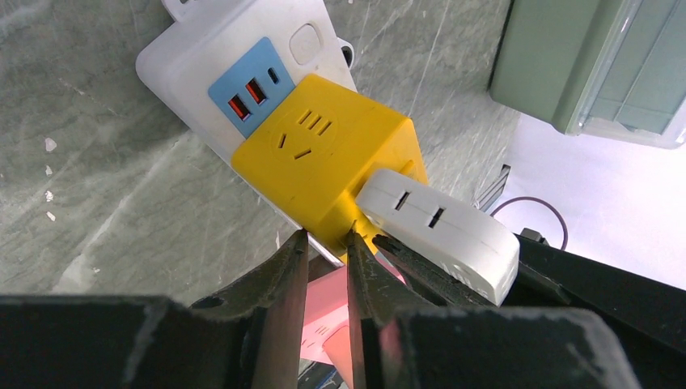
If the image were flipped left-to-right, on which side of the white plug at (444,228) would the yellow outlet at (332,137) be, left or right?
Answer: right
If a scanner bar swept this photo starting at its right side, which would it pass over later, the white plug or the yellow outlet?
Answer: the yellow outlet
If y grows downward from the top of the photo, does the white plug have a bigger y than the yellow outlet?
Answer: yes
